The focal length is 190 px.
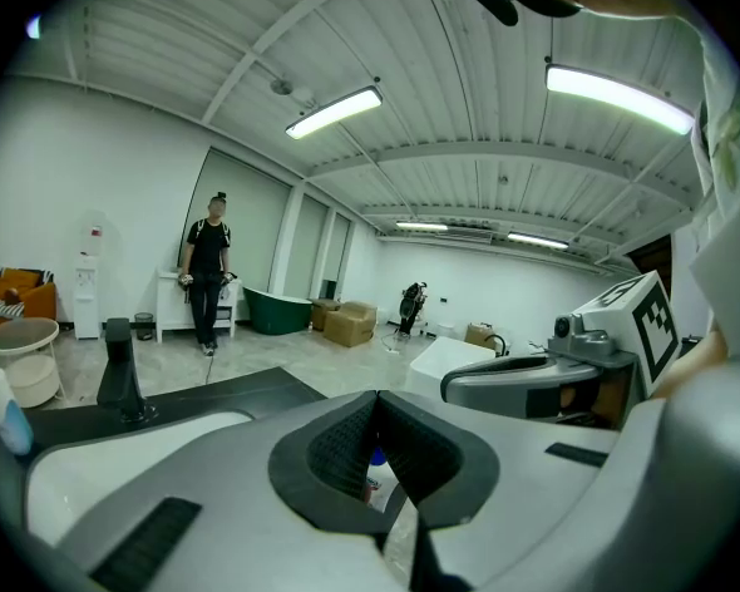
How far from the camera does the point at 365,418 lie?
0.287ft

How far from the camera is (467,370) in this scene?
137 mm

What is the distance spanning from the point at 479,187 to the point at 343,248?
3.303 m

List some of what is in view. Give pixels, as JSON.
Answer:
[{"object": "ribbed white ceiling", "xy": [475, 69]}]

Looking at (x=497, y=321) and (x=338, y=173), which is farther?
(x=497, y=321)

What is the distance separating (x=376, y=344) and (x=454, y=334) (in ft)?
7.523

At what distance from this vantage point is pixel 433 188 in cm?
305.1

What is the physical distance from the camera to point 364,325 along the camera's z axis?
3.353 meters

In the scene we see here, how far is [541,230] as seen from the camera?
10.097ft

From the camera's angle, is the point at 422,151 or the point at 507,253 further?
the point at 507,253

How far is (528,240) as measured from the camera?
10.285 feet

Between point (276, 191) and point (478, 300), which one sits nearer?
point (276, 191)

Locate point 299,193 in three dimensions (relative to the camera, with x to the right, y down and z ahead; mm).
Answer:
(-1363, -1968, 3300)

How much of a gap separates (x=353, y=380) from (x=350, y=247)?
3424 millimetres

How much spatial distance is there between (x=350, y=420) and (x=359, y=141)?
3043 millimetres

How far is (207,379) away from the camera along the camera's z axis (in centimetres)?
131.0

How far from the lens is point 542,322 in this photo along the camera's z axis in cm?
365.4

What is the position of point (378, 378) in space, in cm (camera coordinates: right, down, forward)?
(9.7, 100.8, 220.5)
